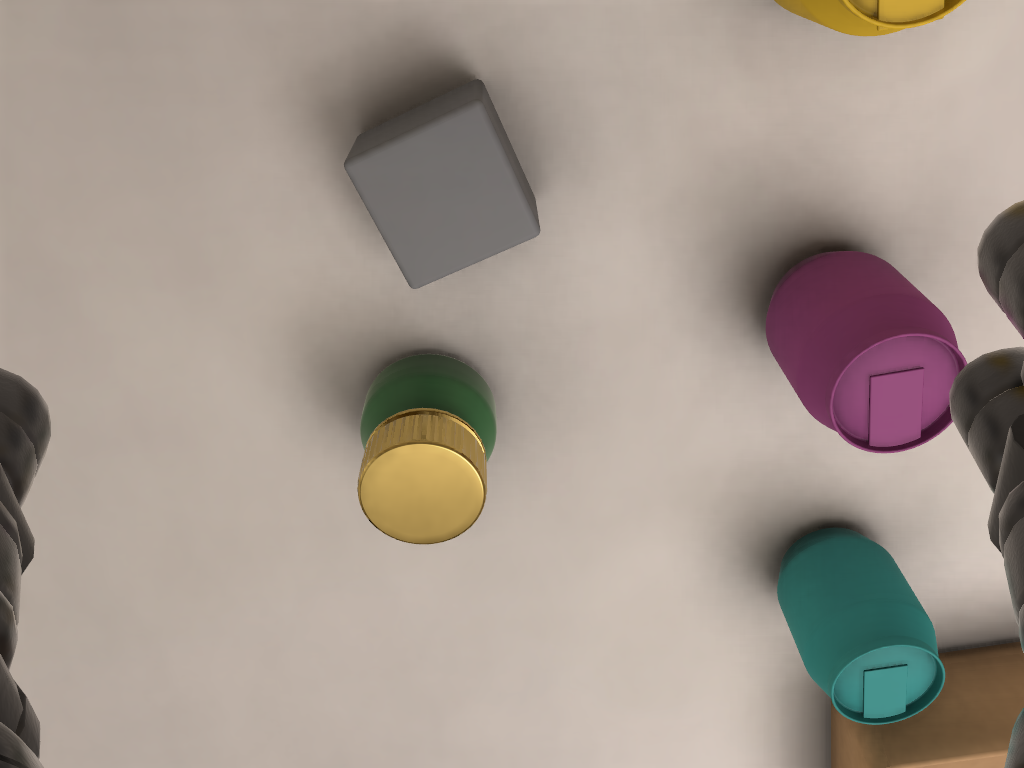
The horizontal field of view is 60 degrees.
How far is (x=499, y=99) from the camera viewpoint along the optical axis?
25.1cm

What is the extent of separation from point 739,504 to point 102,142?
24.0 cm

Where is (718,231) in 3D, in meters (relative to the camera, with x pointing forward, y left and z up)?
(0.272, -0.063, 0.047)

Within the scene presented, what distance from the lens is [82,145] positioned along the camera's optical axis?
0.835 feet

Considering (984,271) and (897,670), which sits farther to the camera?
(897,670)

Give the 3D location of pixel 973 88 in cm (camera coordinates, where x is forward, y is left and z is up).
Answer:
(25.3, -13.2, 8.4)

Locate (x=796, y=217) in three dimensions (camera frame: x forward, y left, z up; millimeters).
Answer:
(270, -87, 51)

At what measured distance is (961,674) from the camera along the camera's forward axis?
349 millimetres

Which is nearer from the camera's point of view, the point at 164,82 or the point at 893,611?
the point at 164,82

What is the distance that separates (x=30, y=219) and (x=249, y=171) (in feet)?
0.224

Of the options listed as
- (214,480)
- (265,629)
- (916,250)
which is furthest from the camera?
(265,629)

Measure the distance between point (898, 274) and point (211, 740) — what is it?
32.5 centimetres

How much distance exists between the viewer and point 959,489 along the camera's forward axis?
12.70 inches

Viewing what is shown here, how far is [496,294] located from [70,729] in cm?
26.6

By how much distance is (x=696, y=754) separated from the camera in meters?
0.390

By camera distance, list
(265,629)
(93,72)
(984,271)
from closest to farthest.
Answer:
(984,271) → (93,72) → (265,629)

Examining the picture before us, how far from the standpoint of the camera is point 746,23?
24.3cm

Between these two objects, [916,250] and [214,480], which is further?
[214,480]

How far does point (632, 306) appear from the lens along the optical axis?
0.284 m

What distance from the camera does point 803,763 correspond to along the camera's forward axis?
1.295 feet

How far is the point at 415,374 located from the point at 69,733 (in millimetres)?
238

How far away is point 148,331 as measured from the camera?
11.16 inches

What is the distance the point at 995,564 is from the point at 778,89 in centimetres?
20.8
